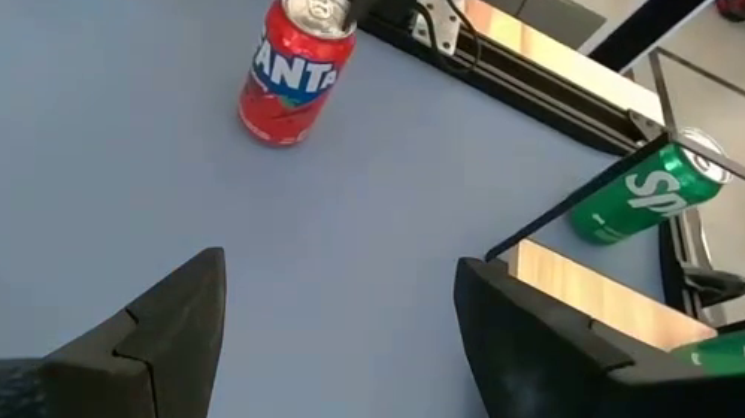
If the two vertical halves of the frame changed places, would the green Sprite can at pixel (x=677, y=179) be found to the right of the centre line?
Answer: No
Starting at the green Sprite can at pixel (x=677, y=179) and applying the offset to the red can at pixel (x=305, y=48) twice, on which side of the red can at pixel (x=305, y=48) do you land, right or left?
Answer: Left
